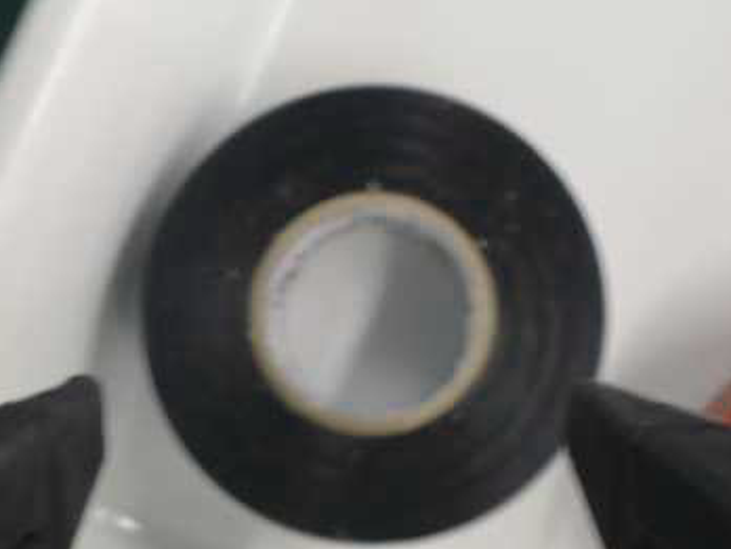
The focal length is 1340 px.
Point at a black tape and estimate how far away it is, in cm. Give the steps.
Pixel: (368, 489)
Opposite edges: (273, 519), (467, 108)
Size in the image = √((467 - 273)² + (519 - 108)²) = 454 px
Physical size ≈ 6.7 cm
Distance from the camera = focal length × physical size / size in the image = 1340 × 6.7 / 454 = 19.8 cm
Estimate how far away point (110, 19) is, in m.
0.183
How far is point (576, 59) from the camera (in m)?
0.215
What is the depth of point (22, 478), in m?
0.138
